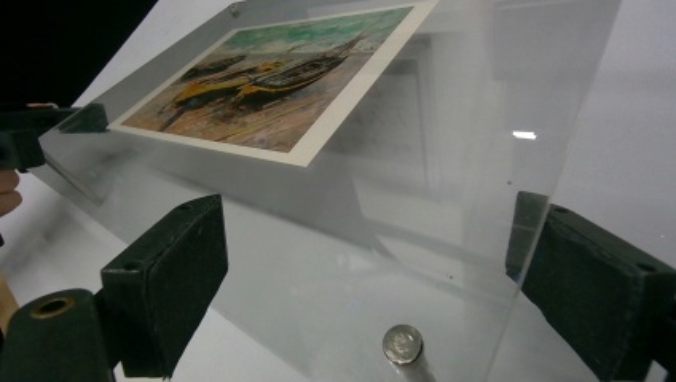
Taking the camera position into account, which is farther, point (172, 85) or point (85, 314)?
point (172, 85)

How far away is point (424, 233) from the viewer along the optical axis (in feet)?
0.478

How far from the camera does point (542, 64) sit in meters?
0.158

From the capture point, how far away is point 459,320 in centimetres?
12.3

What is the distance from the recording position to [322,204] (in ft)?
0.588

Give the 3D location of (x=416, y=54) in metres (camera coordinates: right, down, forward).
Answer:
(0.047, -0.080, 0.200)

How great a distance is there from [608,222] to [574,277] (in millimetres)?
61

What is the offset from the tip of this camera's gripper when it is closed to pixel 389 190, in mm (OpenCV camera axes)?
(16, -9, 52)

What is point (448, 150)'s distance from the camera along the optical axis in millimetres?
160

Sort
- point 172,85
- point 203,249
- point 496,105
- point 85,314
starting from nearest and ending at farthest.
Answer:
point 85,314
point 203,249
point 496,105
point 172,85

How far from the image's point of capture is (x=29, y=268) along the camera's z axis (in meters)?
0.299

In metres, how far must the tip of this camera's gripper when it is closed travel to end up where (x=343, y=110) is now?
0.047

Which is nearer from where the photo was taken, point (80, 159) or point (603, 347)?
point (603, 347)

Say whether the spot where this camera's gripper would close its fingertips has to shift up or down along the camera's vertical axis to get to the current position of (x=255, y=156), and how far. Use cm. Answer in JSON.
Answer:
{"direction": "up", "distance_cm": 2.2}

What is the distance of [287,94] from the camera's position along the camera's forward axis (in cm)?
16.3

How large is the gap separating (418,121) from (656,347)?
0.131 m

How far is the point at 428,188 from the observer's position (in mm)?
155

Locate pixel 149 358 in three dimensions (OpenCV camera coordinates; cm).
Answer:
(-3.5, 3.1, 6.4)

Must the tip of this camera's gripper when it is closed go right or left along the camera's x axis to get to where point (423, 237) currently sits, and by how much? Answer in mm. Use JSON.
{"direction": "right", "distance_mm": 27}

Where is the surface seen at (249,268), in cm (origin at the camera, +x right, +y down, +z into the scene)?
(-4.6, 4.0, 18.2)

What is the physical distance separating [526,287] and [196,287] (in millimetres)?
82

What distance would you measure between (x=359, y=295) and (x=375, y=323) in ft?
0.045

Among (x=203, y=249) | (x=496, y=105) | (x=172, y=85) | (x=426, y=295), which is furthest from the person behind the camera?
(x=172, y=85)

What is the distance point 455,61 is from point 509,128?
0.181 feet

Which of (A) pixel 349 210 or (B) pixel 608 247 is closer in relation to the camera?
(B) pixel 608 247

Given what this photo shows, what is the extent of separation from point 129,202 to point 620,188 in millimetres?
304

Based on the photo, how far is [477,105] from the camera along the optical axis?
164mm
